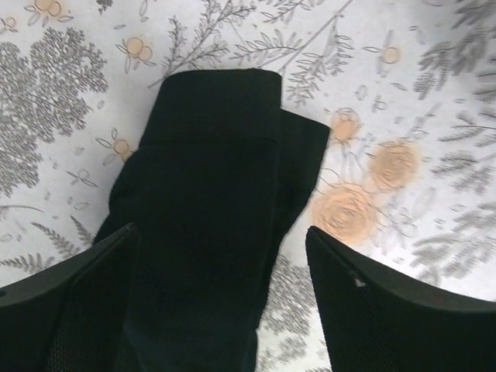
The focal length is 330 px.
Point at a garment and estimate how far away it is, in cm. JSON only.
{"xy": [207, 182], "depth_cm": 17.3}
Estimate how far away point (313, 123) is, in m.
0.199
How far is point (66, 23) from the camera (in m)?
0.197
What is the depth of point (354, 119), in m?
0.198
